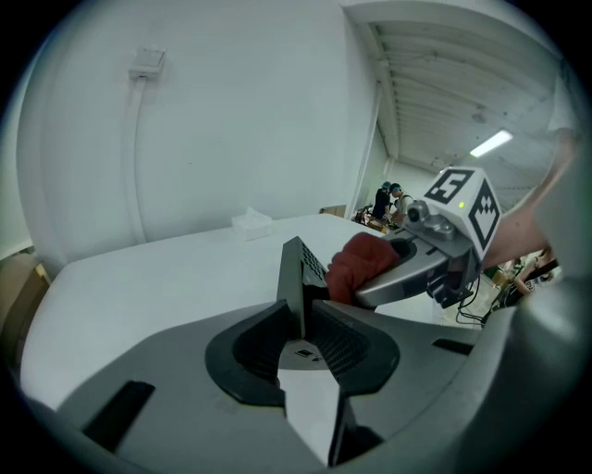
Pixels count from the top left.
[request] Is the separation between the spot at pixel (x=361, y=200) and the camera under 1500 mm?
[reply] No
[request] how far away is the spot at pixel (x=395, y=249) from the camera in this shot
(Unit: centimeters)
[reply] About 15.5 cm
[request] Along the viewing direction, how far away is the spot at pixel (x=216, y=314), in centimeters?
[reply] About 18.8 cm
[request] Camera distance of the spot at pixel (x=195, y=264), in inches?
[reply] About 10.7 in
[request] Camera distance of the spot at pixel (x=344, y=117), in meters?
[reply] About 0.859 m
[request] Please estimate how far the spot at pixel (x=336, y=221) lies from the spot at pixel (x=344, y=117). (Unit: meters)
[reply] About 0.870 m
